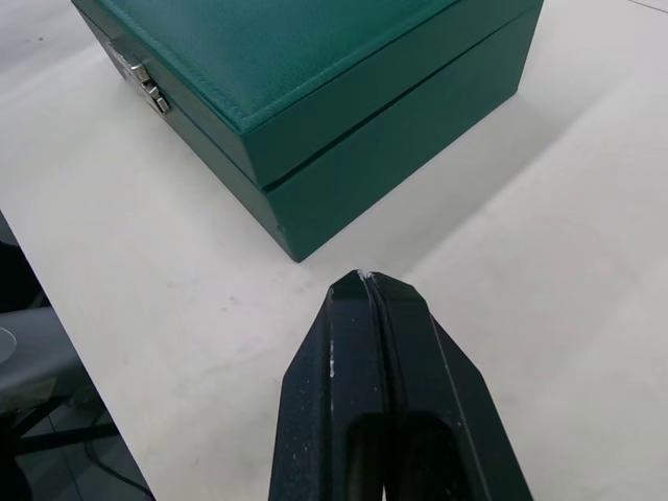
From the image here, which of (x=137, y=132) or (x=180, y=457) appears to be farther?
(x=137, y=132)

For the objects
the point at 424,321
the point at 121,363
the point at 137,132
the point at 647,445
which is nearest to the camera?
the point at 424,321

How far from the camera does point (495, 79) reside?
0.671ft

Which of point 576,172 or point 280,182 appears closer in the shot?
point 280,182

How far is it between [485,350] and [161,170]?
198mm

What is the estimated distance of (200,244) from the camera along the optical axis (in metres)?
0.209

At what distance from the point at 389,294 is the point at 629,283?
0.474 ft

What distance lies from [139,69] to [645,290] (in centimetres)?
24.6

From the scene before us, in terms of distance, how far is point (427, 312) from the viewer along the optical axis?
74mm

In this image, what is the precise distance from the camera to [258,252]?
20.1cm

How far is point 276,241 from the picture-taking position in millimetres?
199

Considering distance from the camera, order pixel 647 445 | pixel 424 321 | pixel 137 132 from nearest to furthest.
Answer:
pixel 424 321, pixel 647 445, pixel 137 132

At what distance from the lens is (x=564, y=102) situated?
220mm

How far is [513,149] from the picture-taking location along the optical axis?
8.31 inches

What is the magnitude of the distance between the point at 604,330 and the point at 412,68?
12.8 cm

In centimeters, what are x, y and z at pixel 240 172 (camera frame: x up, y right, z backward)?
(3.0, -3.7, -16.4)

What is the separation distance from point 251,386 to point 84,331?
92 millimetres

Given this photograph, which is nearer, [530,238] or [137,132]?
[530,238]

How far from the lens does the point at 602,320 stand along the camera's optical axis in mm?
162

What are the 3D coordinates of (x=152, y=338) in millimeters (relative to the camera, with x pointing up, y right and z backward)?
(-42, -84, -189)

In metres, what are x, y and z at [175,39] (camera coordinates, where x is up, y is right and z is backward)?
(0.084, -0.064, -0.163)

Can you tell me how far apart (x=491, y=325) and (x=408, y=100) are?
0.326 feet

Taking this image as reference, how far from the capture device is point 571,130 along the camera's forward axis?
21.1 cm
